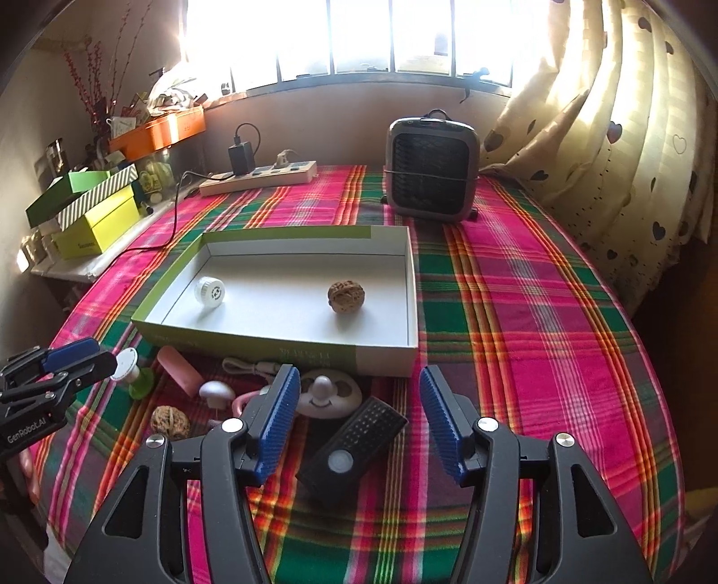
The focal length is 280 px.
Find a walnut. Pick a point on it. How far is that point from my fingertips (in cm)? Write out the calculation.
Where the fingertips would meet: pixel (359, 377), depth ≈ 12.9 cm
Walnut: pixel (345, 294), depth ≈ 21.5 cm
Forward = object depth - fingertip depth = 21.5 - 12.9 = 8.6 cm
Right of the fingertips ≈ -1.0 cm
Down from the fingertips ≈ -4.2 cm
Distance = sqrt(forward^2 + right^2 + down^2) = sqrt(8.6^2 + (-1.0)^2 + (-4.2)^2) = 9.6 cm
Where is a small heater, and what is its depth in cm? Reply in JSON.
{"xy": [432, 155], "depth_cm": 28.4}
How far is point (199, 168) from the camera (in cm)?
61.5
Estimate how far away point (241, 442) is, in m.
0.070
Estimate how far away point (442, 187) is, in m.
0.303
